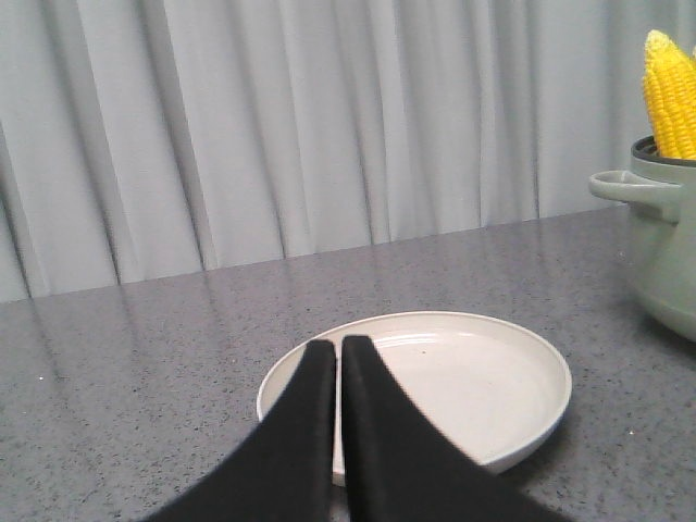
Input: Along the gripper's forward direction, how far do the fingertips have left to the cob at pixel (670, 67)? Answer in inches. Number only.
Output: 11.9
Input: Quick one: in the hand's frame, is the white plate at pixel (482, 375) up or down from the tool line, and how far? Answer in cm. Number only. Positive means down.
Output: 15.4
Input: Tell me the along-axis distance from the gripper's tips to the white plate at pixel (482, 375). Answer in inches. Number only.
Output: 8.3
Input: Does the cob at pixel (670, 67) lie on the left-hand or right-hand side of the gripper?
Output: right
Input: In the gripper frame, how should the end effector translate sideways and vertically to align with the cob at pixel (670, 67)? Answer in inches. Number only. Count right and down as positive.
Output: [9.7, -1.7]
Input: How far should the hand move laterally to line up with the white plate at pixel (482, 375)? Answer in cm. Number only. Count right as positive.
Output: 10.5
